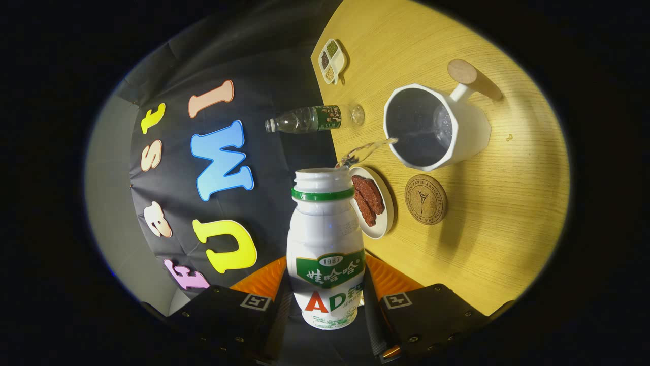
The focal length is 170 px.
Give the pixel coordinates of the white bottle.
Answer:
(325, 243)

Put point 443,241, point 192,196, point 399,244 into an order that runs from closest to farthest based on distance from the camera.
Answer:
point 443,241 → point 399,244 → point 192,196

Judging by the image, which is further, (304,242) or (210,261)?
(210,261)

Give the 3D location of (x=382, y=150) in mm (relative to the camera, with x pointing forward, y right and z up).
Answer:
(334, 110, 96)

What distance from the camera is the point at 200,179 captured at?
1.913 feet

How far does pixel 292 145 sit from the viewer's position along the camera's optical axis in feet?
2.123

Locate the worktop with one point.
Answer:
(508, 213)

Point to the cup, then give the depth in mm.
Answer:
(431, 127), 152 mm

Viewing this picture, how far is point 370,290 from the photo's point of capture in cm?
8.4

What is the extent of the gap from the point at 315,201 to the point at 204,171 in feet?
2.450

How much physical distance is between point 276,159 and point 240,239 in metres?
0.426

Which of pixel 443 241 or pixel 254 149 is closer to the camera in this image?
pixel 443 241

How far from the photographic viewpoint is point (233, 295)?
0.201 ft

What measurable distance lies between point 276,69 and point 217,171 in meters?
0.647

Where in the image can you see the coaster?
[425, 200]

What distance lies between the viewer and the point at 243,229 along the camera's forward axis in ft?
2.056

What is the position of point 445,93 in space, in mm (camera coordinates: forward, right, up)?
(81, 86, 82)

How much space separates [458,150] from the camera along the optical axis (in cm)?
8.7

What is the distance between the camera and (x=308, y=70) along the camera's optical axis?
2.048 feet

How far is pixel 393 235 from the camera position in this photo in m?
0.375

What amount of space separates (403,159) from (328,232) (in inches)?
3.54
